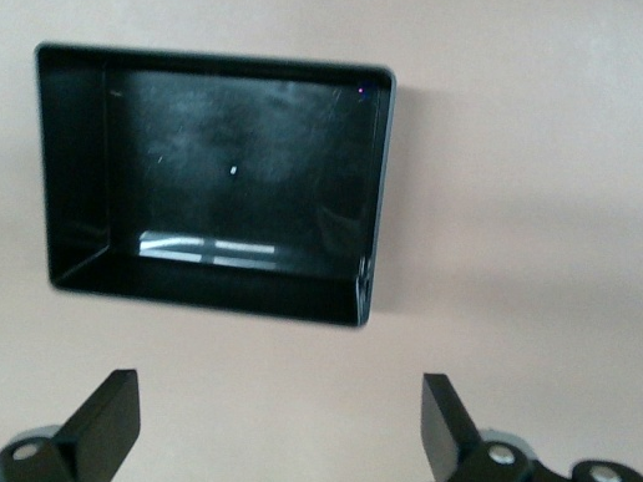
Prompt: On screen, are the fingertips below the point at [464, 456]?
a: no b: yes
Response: a

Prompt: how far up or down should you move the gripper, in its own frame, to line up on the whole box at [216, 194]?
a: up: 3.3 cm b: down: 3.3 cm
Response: a

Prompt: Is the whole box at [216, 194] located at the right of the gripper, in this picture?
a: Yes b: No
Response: b

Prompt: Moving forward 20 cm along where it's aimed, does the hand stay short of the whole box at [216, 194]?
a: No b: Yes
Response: b

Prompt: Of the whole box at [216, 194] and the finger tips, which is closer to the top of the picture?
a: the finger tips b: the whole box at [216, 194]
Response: b

